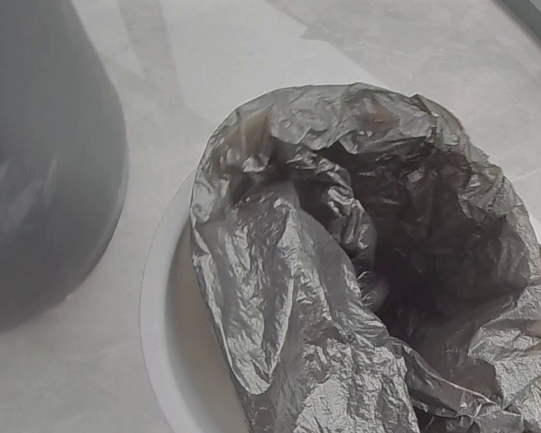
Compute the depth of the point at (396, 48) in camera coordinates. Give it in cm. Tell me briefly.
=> The point at (396, 48) has a depth from the camera of 46.4 centimetres.
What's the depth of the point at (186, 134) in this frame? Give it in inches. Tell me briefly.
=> The depth of the point at (186, 134) is 16.2 inches.
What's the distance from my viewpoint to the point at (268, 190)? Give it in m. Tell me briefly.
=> In camera coordinates, the point at (268, 190) has a depth of 0.153 metres.
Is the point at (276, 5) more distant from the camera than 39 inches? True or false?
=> False
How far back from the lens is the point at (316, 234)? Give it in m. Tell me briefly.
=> Seen from the camera, the point at (316, 234) lies at a depth of 0.159 metres.
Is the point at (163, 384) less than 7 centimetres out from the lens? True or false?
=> False
